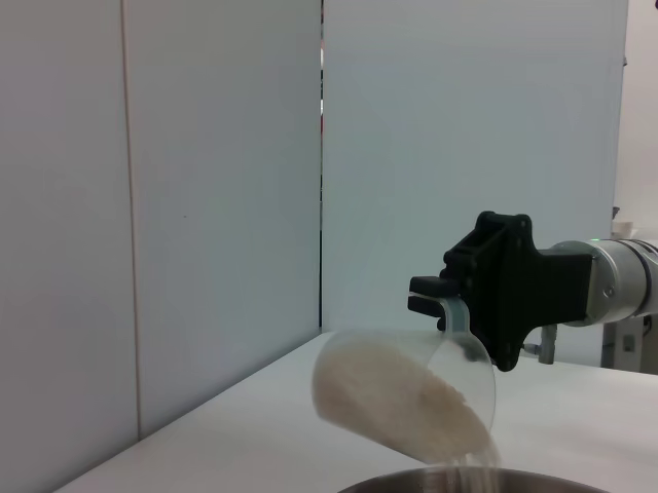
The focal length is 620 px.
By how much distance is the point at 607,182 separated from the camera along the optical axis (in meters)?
0.788

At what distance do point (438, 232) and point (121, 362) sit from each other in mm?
476

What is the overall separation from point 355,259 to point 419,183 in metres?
0.152

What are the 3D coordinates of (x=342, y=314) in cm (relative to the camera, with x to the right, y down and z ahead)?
(3.2, 10.2, 96.6)

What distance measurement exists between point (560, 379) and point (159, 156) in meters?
0.538

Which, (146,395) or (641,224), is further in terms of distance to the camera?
(641,224)

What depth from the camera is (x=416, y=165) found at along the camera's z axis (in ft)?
2.893

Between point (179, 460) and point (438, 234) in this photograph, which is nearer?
point (179, 460)

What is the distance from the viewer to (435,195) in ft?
2.881

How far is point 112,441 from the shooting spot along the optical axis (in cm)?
58.8

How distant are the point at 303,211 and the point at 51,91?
0.448 meters

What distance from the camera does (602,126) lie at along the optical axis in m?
0.780

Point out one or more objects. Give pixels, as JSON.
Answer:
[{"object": "tilted grain cup", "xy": [468, 375]}]

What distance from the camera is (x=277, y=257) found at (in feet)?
2.746

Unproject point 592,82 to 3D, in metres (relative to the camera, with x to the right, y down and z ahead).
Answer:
(0.332, -0.205, 0.777)

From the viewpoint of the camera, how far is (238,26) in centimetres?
71.5

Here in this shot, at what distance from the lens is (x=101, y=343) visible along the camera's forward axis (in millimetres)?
566

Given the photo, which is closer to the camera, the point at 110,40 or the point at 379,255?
the point at 110,40
